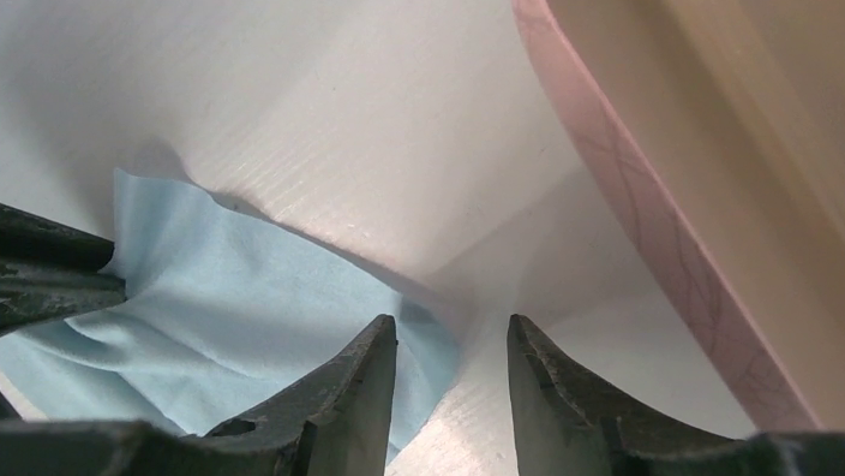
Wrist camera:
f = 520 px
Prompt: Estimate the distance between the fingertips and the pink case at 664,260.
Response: approximately 7.0cm

